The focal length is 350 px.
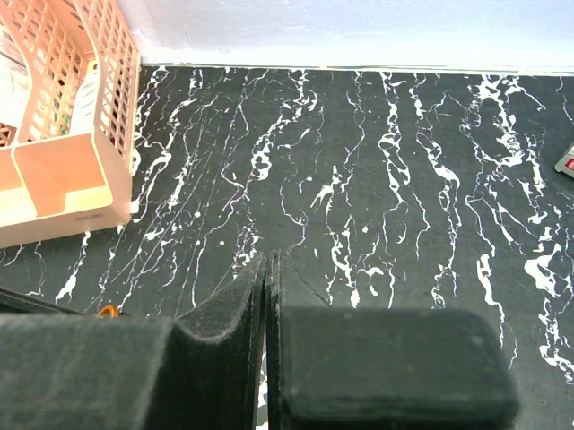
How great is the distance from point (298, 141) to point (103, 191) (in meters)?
0.247

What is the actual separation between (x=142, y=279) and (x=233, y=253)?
100 mm

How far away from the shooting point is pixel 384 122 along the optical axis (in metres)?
0.452

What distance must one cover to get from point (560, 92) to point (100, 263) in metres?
0.605

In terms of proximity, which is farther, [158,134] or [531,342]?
[158,134]

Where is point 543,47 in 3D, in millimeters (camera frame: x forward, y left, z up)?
(471, -344, 230)

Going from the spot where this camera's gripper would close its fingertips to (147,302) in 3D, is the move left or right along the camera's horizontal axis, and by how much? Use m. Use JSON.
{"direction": "left", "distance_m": 0.135}

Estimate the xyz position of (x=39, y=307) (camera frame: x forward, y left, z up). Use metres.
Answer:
(0.183, 0.130, -0.047)

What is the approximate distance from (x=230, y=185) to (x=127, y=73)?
0.240 meters

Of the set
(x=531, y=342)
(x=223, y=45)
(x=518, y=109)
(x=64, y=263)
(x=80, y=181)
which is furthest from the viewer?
(x=223, y=45)

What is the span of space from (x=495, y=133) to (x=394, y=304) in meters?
0.260

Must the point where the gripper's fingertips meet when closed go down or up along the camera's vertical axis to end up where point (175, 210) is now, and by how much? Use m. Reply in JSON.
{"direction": "up", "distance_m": 0.026}

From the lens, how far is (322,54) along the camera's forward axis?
51.6cm

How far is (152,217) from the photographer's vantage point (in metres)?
0.408

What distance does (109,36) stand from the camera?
17.86 inches

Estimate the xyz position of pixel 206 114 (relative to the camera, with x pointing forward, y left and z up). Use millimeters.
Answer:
(484, 111, 143)

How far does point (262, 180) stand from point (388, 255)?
169mm

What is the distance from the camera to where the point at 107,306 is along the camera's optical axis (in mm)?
356

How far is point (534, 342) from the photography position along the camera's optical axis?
0.311 m

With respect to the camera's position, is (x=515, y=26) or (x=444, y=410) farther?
(x=515, y=26)

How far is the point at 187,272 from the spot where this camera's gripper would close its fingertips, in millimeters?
245

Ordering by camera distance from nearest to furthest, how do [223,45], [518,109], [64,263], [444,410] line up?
[444,410], [64,263], [518,109], [223,45]

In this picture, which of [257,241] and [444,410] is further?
[257,241]

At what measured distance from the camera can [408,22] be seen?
1.522ft

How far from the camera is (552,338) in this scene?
1.025 ft

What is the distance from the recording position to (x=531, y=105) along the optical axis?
0.449 meters

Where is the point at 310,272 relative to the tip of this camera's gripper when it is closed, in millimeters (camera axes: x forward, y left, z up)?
(211, -32, -39)
